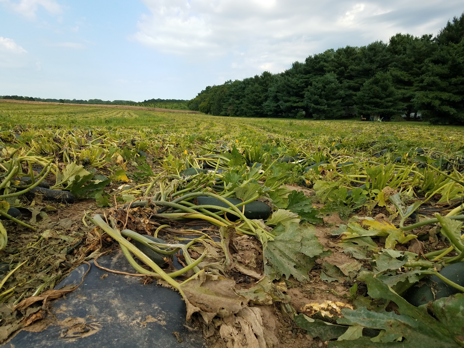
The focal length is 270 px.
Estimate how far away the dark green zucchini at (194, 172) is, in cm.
244.5
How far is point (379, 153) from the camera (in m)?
4.625
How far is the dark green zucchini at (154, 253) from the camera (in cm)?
121.6
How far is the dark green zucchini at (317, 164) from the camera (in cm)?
366.6
